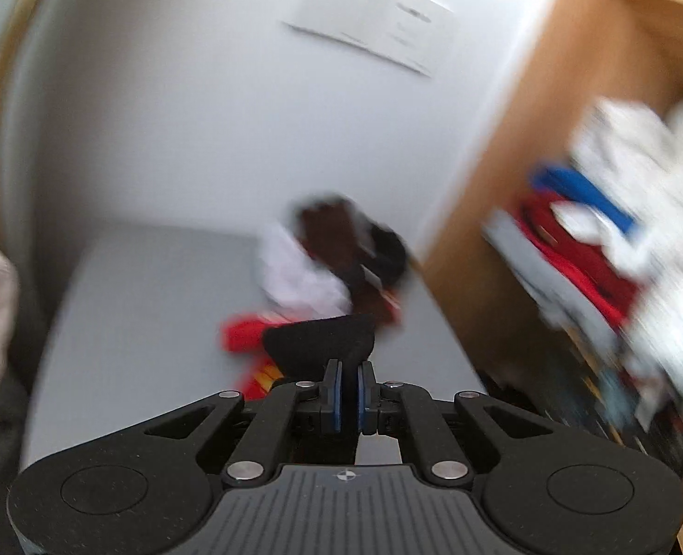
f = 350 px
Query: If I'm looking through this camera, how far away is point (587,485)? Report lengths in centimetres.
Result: 4.5 centimetres
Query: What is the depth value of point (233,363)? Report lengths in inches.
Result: 11.3 inches
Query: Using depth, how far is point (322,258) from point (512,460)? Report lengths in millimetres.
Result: 336 millimetres
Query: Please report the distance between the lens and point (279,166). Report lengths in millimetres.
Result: 365 millimetres
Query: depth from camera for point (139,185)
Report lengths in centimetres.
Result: 33.0 centimetres
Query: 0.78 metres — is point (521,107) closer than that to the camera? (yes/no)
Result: Yes
